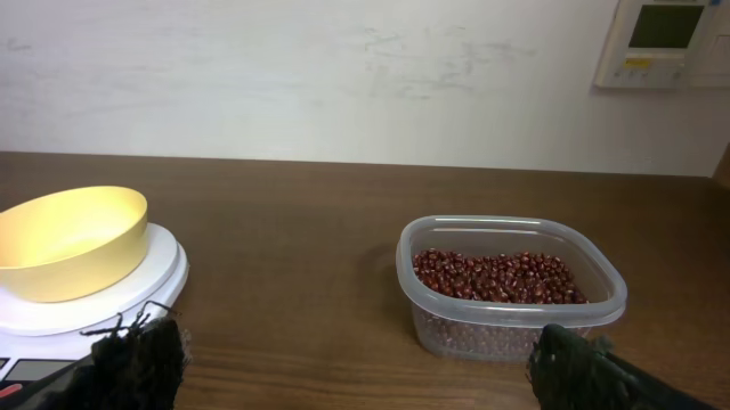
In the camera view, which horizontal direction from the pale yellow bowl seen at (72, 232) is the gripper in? Right.
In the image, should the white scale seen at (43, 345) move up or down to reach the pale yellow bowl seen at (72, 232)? Up.
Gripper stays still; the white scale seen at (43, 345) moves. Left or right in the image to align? Right.
